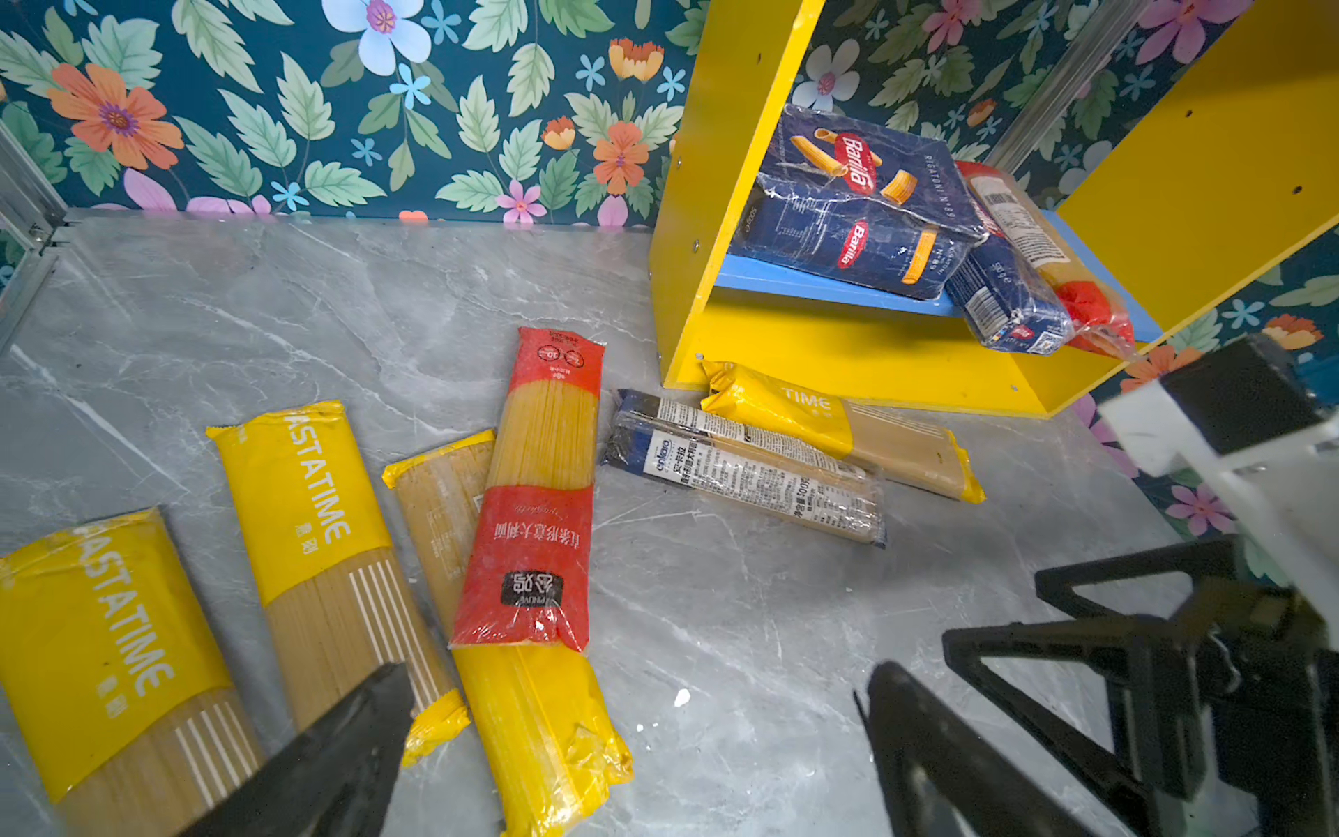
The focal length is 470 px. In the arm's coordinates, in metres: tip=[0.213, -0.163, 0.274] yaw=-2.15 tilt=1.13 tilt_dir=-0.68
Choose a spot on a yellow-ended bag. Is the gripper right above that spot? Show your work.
Yellow-ended bag: at (538, 725)
Going straight down, the gripper lands at: (556, 772)
Offset right in the image ≈ -0.013 m
Offset up in the image ≈ 0.022 m
Image right, in the arm's axes = (cos(yaw), sin(yaw)) = (cos(-2.15), sin(-2.15)) = (-0.547, -0.837)
Image up, in the arm's axes = (-sin(yaw), cos(yaw)) = (0.837, -0.547)
Move = offset right * image right + offset up * image up = -0.013 * (-0.547, -0.837) + 0.022 * (0.837, -0.547) = (0.026, -0.001) m
New position = tip + move = (0.213, -0.163) + (0.026, -0.001) = (0.239, -0.164) m
Distance to move = sqrt(0.026^2 + (-0.001)^2) = 0.026 m
Lined up (within 0.02 m)? 0.026 >= 0.02, so no
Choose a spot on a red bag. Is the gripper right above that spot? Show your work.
Red bag: at (541, 492)
Going straight down, the gripper lands at: (556, 772)
Offset right in the image ≈ -0.029 m
Offset up in the image ≈ 0.159 m
Image right, in the arm's axes = (cos(yaw), sin(yaw)) = (cos(-2.15), sin(-2.15)) = (-0.547, -0.837)
Image up, in the arm's axes = (-sin(yaw), cos(yaw)) = (0.837, -0.547)
Move = offset right * image right + offset up * image up = -0.029 * (-0.547, -0.837) + 0.159 * (0.837, -0.547) = (0.149, -0.063) m
New position = tip + move = (0.213, -0.163) + (0.149, -0.063) = (0.362, -0.226) m
Distance to move = sqrt(0.149^2 + (-0.063)^2) = 0.162 m
Lined up (within 0.02 m)? 0.162 >= 0.02, so no
